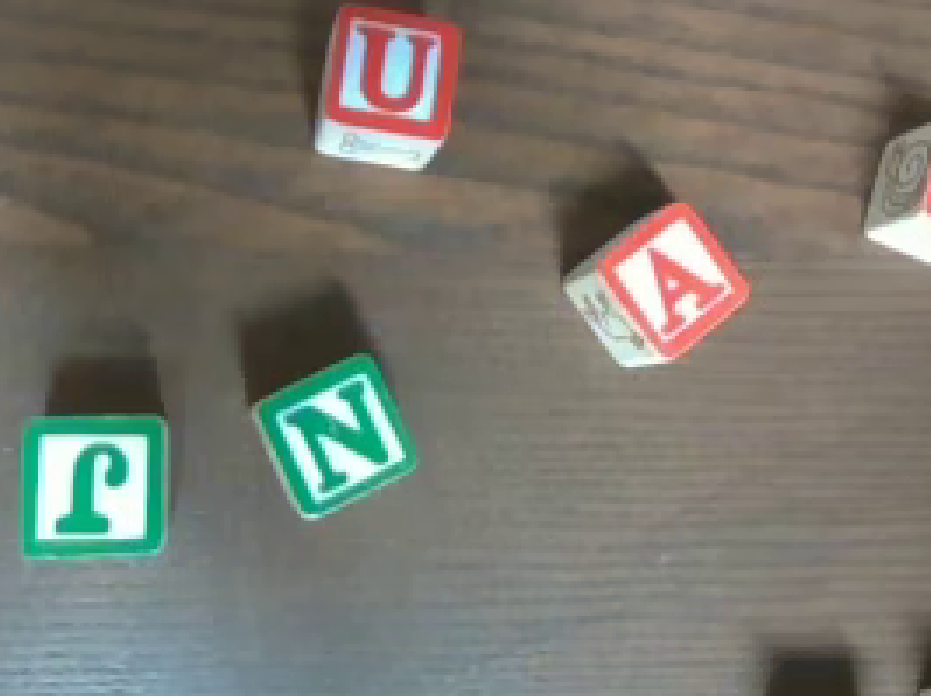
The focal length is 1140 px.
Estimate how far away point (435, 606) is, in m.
0.289
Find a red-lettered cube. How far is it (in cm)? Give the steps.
Pixel: (659, 288)
Edge pixels: (599, 334), (717, 246)
Apparent span = sqrt((717 - 599)^2 + (334 - 246)^2) = 147 px
True span ≈ 3.7 cm
Depth = focal length * true span / apparent span = 1140 * 3.7 / 147 = 28.7 cm
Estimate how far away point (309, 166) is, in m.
0.299
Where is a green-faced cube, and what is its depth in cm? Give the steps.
Pixel: (92, 452)
Edge pixels: (22, 487), (166, 487)
Apparent span = 166 - 22 = 144 px
True span ≈ 3.1 cm
Depth = focal length * true span / apparent span = 1140 * 3.1 / 144 = 24.5 cm
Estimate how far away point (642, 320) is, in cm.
27.8
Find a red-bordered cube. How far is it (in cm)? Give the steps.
Pixel: (393, 50)
Edge pixels: (323, 77), (454, 100)
Apparent span = sqrt((454 - 323)^2 + (100 - 77)^2) = 133 px
True span ≈ 3.2 cm
Depth = focal length * true span / apparent span = 1140 * 3.2 / 133 = 27.4 cm
